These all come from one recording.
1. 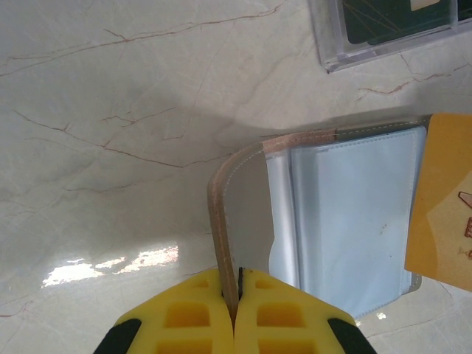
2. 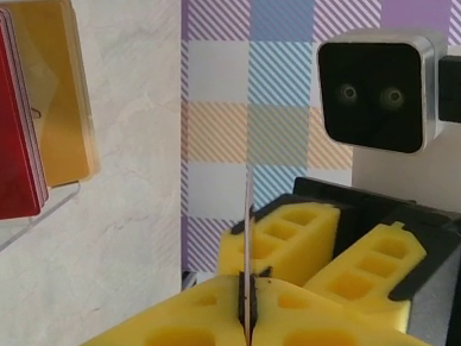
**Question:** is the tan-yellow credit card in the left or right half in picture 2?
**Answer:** left

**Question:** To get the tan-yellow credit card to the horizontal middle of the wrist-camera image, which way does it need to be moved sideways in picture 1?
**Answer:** left

